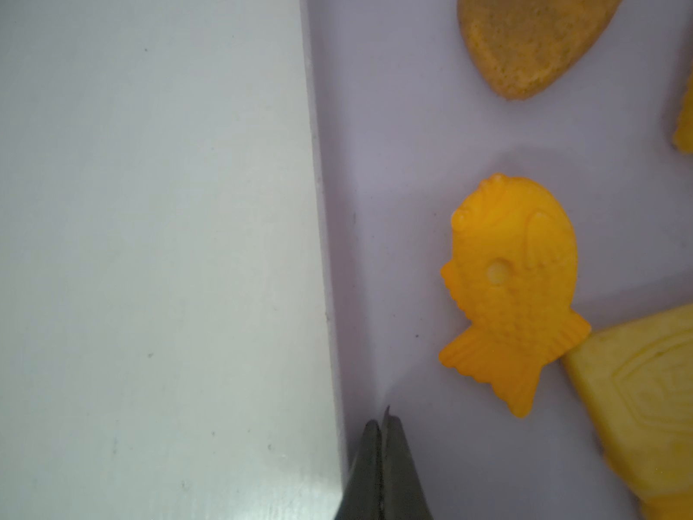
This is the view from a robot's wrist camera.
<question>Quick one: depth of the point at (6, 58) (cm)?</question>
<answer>16.1</answer>
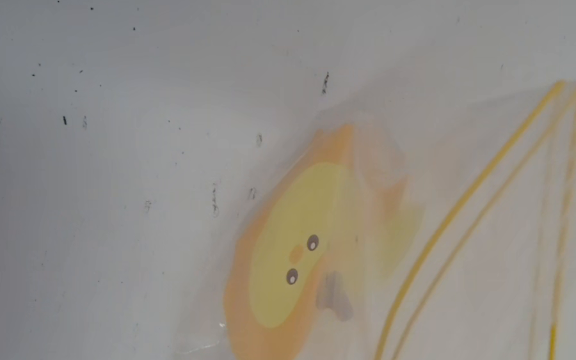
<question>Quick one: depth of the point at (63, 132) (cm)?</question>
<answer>29.8</answer>
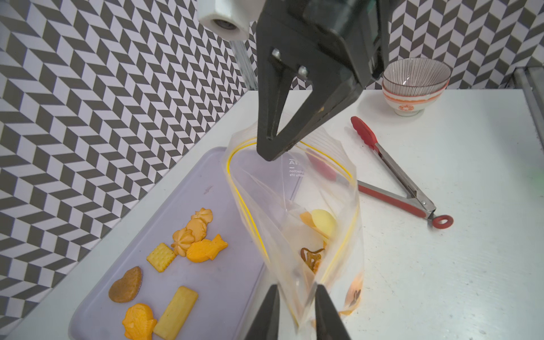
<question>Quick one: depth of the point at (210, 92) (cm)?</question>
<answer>62.0</answer>
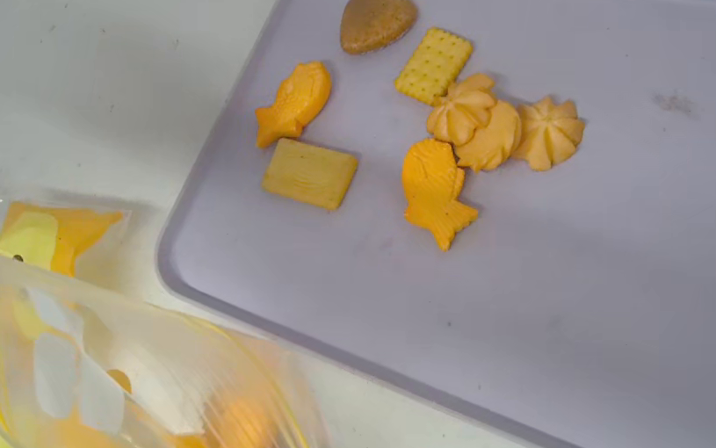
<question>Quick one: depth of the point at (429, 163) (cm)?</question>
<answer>36.0</answer>
